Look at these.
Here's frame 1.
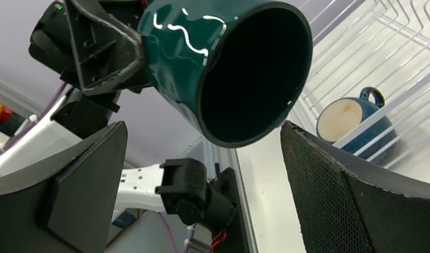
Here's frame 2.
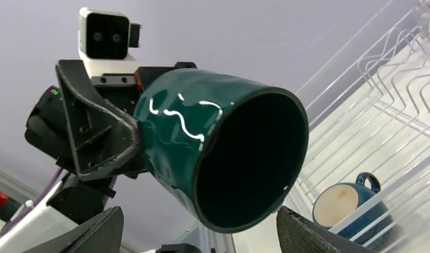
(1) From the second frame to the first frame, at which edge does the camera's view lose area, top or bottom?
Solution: top
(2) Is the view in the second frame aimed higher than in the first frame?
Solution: yes
